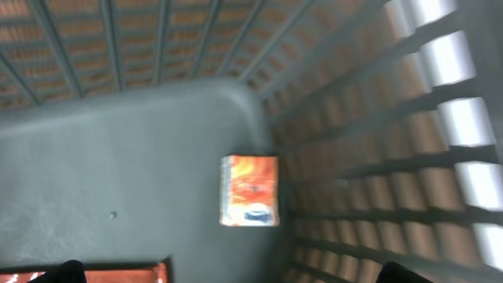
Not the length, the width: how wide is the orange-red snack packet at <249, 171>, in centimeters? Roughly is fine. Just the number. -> 6
